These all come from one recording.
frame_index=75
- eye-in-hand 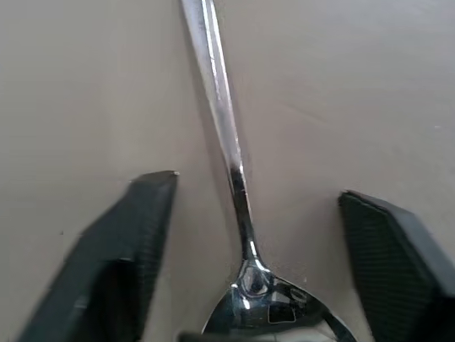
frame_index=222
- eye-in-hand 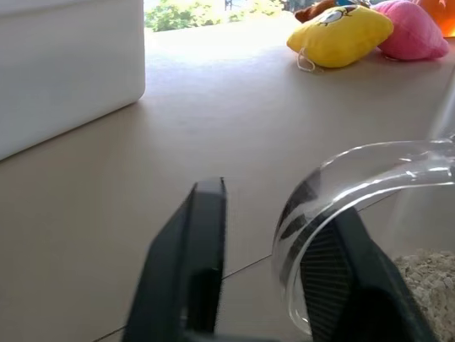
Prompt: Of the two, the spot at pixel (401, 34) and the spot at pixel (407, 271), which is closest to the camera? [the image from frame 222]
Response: The spot at pixel (407, 271)

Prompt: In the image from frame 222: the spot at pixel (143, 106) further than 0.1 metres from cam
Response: Yes

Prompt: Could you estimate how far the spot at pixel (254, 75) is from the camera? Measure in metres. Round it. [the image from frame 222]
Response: 0.35 metres

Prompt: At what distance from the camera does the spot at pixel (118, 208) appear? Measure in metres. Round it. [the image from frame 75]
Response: 0.08 metres

